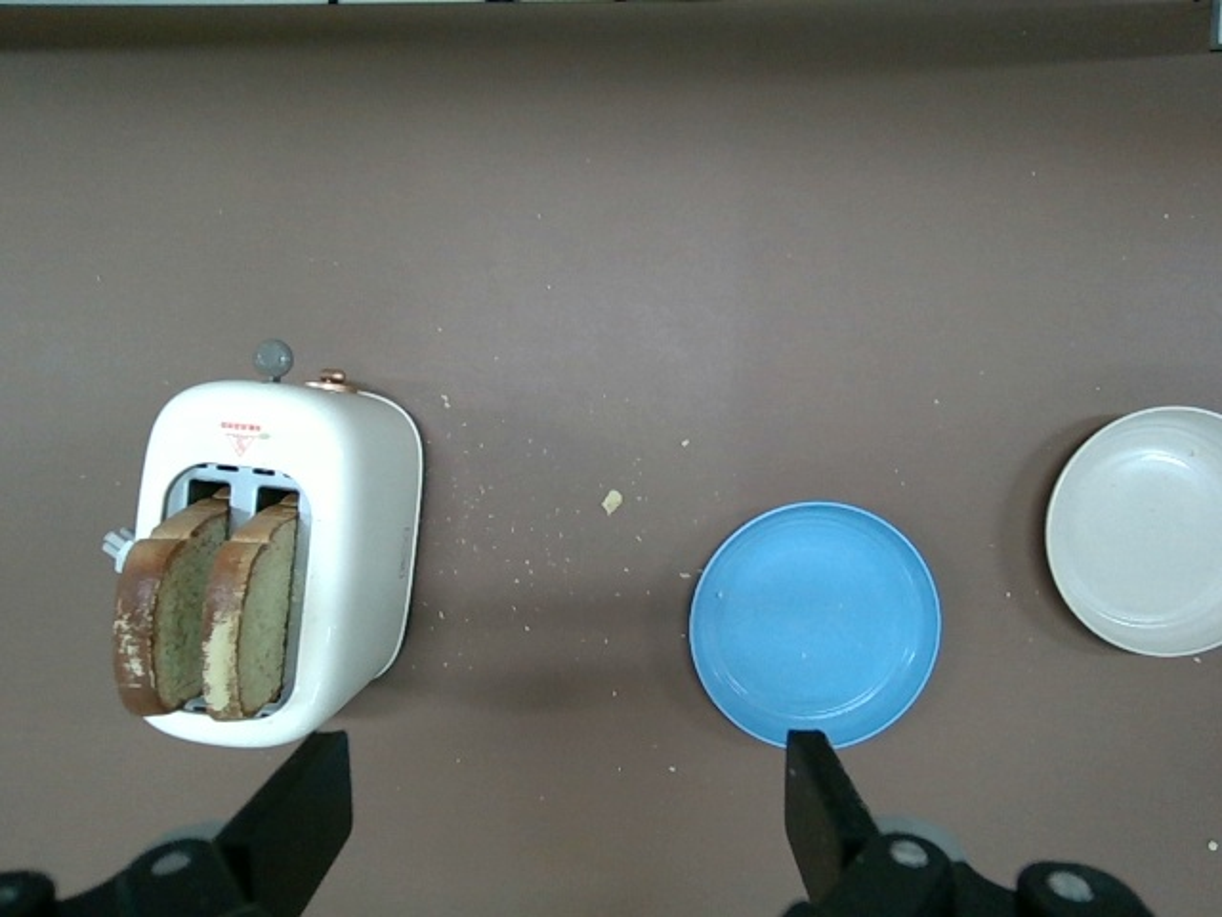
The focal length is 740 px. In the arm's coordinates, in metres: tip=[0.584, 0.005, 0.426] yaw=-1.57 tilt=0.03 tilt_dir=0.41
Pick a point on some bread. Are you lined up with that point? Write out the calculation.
Bread: pixel (159, 600)
Spot straight below the gripper: (612, 510)
Error right in the image: about -0.226 m
Error up in the image: about -0.015 m
Image right, in the arm's axes = (cos(yaw), sin(yaw)) = (cos(-1.57), sin(-1.57)) = (0.001, -1.000)
Image up, in the arm's axes = (-sin(yaw), cos(yaw)) = (1.000, 0.001)
Move = error right * image right + error up * image up = -0.226 * (0.001, -1.000) + (-0.015) * (1.000, 0.001) = (-0.015, 0.226) m
Target = tip + move = (0.584, 0.005) + (-0.015, 0.226) = (0.569, 0.231) m
Distance to move = sqrt((-0.015)^2 + 0.226^2) = 0.226 m
Lined up (within 0.02 m)? 0.226 >= 0.02, so no
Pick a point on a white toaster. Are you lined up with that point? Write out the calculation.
White toaster: pixel (333, 444)
Spot straight below the gripper: (612, 510)
Error right in the image: about -0.162 m
Error up in the image: about 0.061 m
Image right, in the arm's axes = (cos(yaw), sin(yaw)) = (cos(-1.57), sin(-1.57)) = (0.001, -1.000)
Image up, in the arm's axes = (-sin(yaw), cos(yaw)) = (1.000, 0.001)
Move = error right * image right + error up * image up = -0.162 * (0.001, -1.000) + 0.061 * (1.000, 0.001) = (0.061, 0.162) m
Target = tip + move = (0.584, 0.005) + (0.061, 0.162) = (0.645, 0.167) m
Distance to move = sqrt(0.061^2 + 0.162^2) = 0.173 m
Lined up (within 0.02 m)? 0.173 >= 0.02, so no
